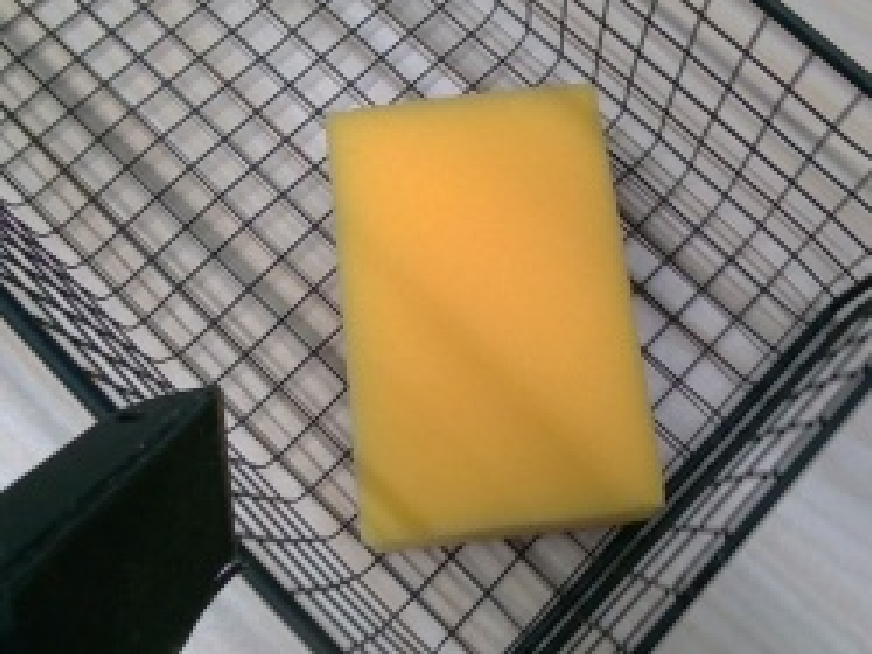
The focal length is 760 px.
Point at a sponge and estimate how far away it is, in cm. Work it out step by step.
Position in the image: (502, 309)
Opposite edges: (463, 96), (515, 533)
Apparent size = sqrt((515 - 463)**2 + (533 - 96)**2) = 440 px
Actual size ~ 10.9 cm
Depth = focal length * actual size / apparent size = 760 * 10.9 / 440 = 18.8 cm
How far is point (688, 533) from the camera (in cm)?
20.3
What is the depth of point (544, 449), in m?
0.17
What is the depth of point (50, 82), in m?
0.23
